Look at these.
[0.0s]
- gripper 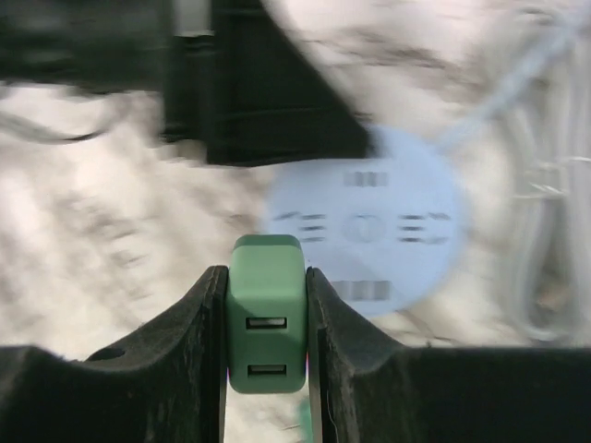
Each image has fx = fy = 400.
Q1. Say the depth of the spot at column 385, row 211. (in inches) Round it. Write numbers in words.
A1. ten inches

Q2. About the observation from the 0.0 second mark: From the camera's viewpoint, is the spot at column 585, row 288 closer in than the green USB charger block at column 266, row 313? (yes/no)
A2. no

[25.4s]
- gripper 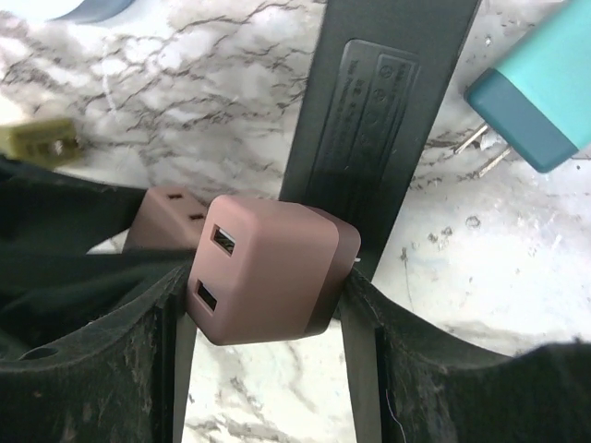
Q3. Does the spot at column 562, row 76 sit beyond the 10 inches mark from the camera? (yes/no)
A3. no

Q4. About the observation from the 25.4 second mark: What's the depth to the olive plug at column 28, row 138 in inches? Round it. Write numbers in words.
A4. eight inches

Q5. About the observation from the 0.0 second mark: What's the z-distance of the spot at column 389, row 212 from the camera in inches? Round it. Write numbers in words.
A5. ten inches

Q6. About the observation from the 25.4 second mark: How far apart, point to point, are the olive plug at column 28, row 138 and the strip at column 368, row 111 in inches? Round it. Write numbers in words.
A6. seven inches

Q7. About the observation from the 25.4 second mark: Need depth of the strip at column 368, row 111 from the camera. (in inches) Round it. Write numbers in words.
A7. six inches

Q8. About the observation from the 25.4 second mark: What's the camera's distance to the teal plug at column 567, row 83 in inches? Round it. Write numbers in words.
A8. five inches

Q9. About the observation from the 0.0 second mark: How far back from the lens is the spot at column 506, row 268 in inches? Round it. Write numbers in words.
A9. nine inches

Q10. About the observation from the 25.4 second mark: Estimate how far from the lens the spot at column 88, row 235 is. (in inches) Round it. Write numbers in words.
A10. eight inches

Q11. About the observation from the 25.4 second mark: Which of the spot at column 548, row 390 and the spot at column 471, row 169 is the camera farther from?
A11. the spot at column 471, row 169

